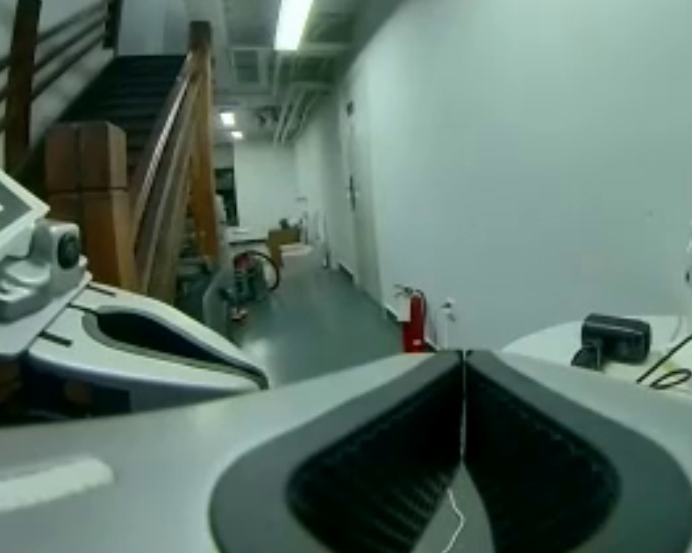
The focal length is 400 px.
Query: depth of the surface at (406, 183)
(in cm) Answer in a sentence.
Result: The camera is 233 centimetres from the surface at (406, 183).
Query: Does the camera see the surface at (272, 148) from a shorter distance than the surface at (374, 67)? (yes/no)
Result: No
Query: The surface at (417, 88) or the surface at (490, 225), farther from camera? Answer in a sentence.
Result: That would be the surface at (417, 88).
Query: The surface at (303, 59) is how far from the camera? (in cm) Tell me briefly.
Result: Close to 380 centimetres.
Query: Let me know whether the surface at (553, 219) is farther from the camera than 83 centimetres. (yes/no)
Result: Yes
